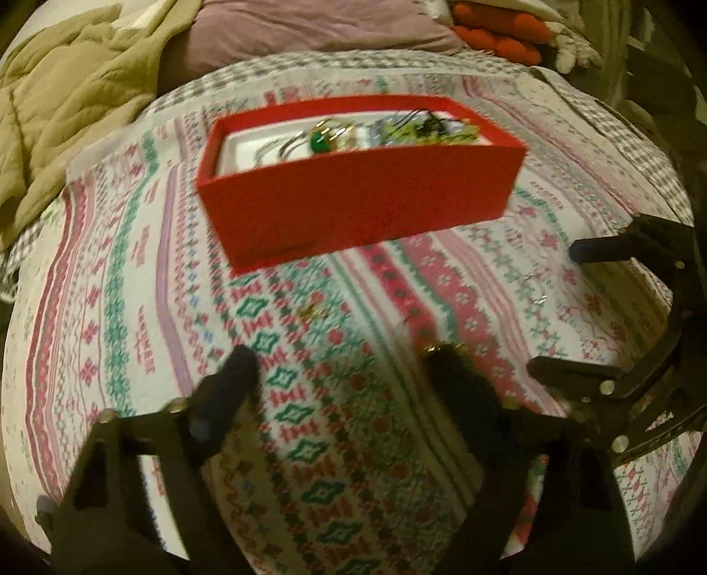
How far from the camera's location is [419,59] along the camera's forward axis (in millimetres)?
368

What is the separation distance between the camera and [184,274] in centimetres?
13.7

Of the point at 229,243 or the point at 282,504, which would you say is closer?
the point at 282,504

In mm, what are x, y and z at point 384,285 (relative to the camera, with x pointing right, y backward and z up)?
(21, -133, -3)

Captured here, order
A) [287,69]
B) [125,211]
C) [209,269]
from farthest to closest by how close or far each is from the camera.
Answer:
[287,69]
[125,211]
[209,269]

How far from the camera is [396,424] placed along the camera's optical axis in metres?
0.095

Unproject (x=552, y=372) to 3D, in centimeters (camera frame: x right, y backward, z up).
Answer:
(10.0, -9.5, -4.4)

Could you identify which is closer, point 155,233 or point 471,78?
point 155,233

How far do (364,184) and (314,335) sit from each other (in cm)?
7.1

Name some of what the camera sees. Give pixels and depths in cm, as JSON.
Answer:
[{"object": "small green stone", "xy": [318, 140], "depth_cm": 12.8}]

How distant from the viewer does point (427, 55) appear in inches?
15.60

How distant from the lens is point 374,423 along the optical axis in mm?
95

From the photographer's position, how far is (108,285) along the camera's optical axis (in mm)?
133

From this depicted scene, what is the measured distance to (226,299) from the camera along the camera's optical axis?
127 mm

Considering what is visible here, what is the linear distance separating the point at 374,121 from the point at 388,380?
16.4cm

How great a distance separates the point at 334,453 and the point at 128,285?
153mm

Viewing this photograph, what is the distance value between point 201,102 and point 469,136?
306mm

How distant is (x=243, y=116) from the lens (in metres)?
0.152
